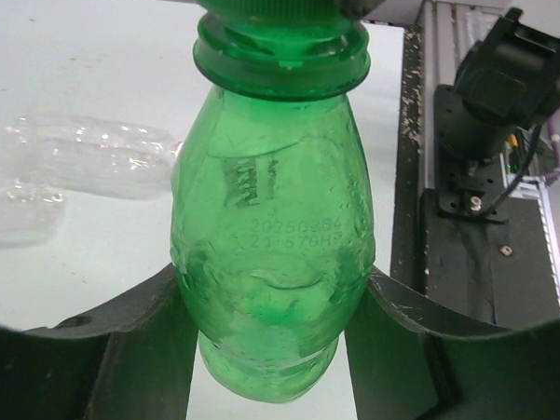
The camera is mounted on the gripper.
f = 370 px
Q1. The surface at (453,206) vs the surface at (274,135), which is nearer the lens?
A1. the surface at (274,135)

Q2. For this image, determine the depth of the surface at (558,246).
A2. 356 millimetres

Q3. Please tell me the depth of the surface at (533,187) as seen from the camera.
A3. 392 millimetres

Q4. Give me the depth of the surface at (298,55).
A4. 68 millimetres

Q5. Give me the depth of the surface at (334,100).
A5. 77 millimetres

Q6. depth of the surface at (430,303)
A6. 89 millimetres

Q7. Please give distance of the surface at (274,135) from the surface at (298,55).
A7. 16 millimetres

